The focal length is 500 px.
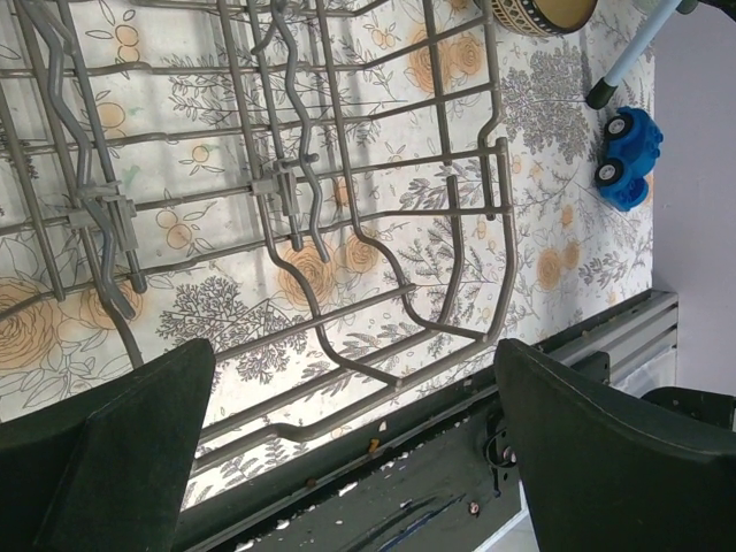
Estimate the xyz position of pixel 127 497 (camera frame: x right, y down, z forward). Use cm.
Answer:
(-4.5, 4.2, 9.2)

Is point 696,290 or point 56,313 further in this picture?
point 696,290

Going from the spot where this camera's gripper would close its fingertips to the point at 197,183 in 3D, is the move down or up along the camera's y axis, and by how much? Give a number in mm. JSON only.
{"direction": "up", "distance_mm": 66}

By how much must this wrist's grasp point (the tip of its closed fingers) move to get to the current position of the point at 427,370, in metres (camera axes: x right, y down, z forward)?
(0.029, 0.021, 0.067)

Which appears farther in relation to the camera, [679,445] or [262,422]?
[262,422]

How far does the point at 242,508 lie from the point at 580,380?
0.236 meters

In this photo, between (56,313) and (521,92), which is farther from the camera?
(521,92)

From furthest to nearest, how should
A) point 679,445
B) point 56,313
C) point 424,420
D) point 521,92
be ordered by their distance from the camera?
point 521,92, point 424,420, point 56,313, point 679,445

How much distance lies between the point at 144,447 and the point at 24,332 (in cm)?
14.2

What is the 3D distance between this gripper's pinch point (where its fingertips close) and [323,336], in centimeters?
9.6

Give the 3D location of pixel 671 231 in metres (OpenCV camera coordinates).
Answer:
(0.399, -0.058, 0.651)

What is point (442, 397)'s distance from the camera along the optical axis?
1.243 feet

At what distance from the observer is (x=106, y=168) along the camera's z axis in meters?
0.209

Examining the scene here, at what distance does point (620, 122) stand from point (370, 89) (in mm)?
310

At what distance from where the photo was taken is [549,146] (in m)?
0.439

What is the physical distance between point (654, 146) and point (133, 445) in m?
0.530

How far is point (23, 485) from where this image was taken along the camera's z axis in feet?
0.209

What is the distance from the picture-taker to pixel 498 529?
42.7cm

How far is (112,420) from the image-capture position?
8.6cm

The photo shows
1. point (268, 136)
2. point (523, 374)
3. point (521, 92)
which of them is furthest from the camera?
point (521, 92)

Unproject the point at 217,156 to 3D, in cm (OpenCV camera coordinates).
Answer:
(-7.6, -6.0, 24.9)

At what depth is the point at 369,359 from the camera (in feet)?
0.997

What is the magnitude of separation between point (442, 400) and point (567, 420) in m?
0.291

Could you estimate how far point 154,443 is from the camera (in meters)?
0.104

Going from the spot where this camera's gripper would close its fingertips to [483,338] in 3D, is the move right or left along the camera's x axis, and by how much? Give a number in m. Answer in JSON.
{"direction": "right", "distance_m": 0.060}

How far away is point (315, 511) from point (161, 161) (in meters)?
0.223

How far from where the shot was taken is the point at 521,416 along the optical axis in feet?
0.410
